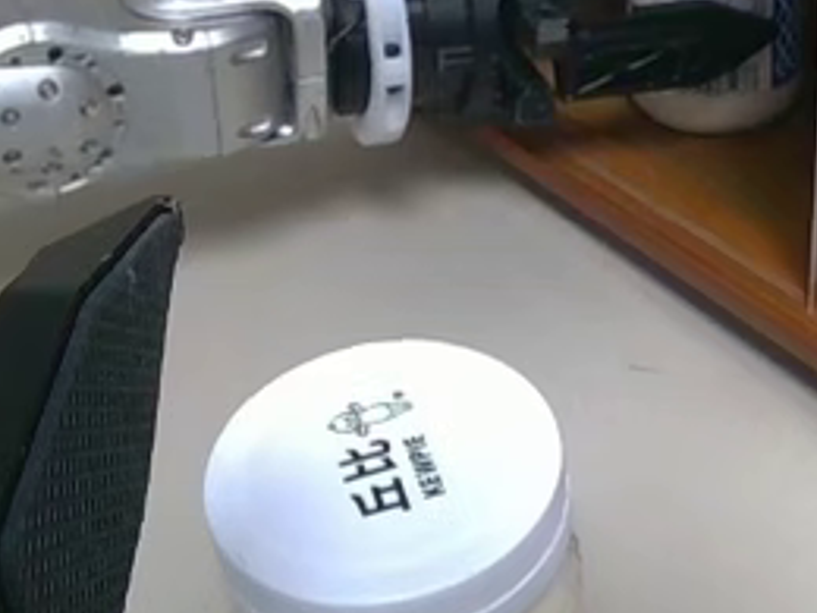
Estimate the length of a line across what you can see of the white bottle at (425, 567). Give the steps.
Real size ≈ 4.8 cm
Edges: (231, 595), (573, 547)
Apparent size = √((573 − 231)² + (595 − 547)²) = 345 px
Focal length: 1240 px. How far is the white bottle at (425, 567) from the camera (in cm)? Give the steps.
Distance = focal length × real size ÷ apparent size = 1240 × 4.8 ÷ 345 = 17.3 cm
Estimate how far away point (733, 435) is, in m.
0.30
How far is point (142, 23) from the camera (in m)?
0.32
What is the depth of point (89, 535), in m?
0.08
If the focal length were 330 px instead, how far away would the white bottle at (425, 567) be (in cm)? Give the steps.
Distance = focal length × real size ÷ apparent size = 330 × 4.8 ÷ 345 = 4.6 cm
